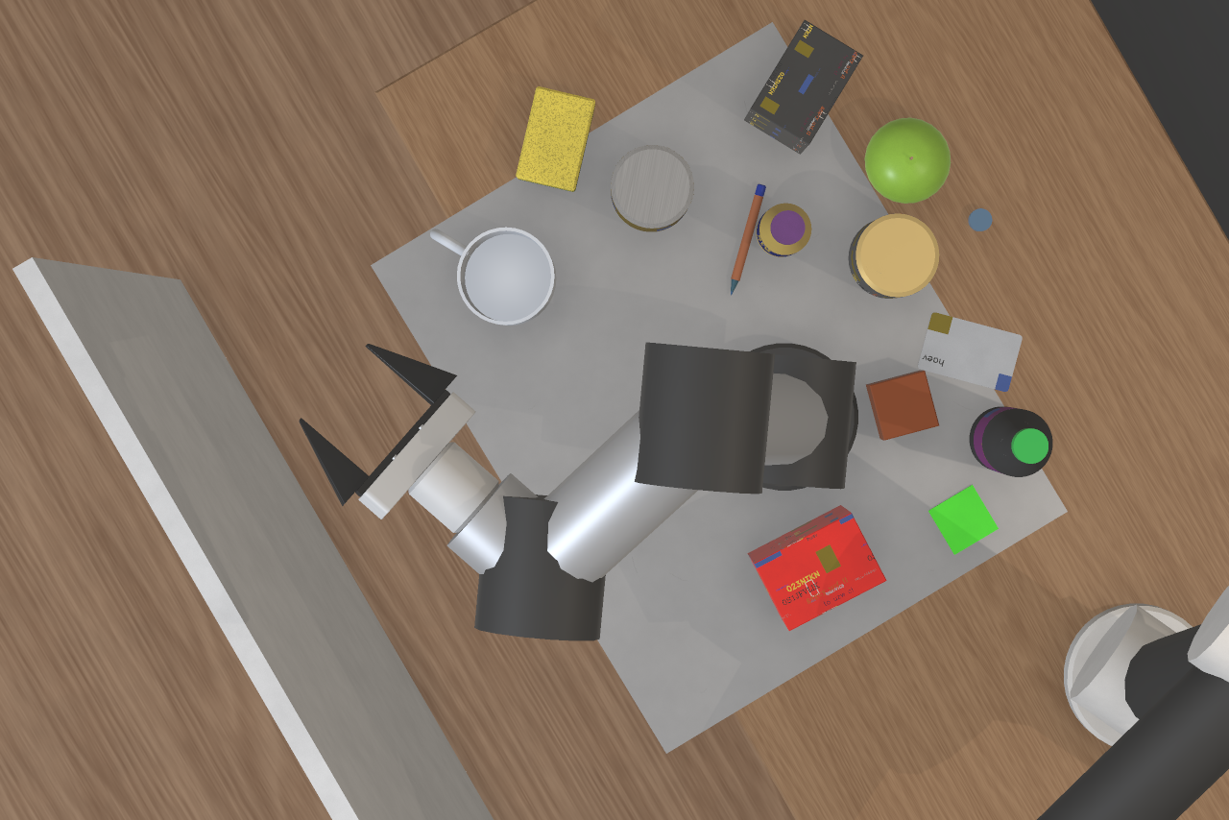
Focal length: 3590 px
Input: How far away from the viewer does the sponge located at (555,139) sit?
1) 3.26 m
2) 2.01 m
3) 8.51 m
4) 5.26 m
Output: 1
Input: Tell me if the spot at (755,414) is beyond 2 m from the camera.
1) Yes
2) No
Output: 1
Input: How far back from the lens is the bottle located at (1011,441)?
1) 3.09 m
2) 5.23 m
3) 8.86 m
Output: 1
Input: Camera-to-pen located at (747,236) range?
1) 3.28 m
2) 6.96 m
Output: 1
Input: Can you tell how far the card located at (970,351) is from the camera?
1) 5.21 m
2) 2.08 m
3) 3.29 m
Output: 3
Input: I wonder if the spot at (692,451) is further away from the camera than the spot at (737,339).
1) Yes
2) No
Output: 2
Input: From this vantage point, how far off is the spot at (683,127)?
1) 3.29 m
2) 10.51 m
3) 5.88 m
Output: 1
